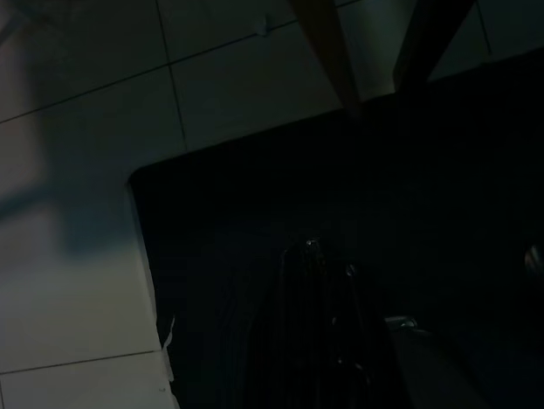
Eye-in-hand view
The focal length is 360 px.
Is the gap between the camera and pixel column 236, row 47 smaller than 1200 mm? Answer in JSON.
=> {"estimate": true}
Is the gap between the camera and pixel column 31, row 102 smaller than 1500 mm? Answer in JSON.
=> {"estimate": true}
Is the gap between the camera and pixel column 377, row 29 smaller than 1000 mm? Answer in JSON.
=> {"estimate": true}
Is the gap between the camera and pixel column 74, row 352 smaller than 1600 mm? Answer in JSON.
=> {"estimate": true}
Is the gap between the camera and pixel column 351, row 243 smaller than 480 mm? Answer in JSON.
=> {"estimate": false}
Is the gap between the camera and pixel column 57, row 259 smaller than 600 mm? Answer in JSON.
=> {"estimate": false}
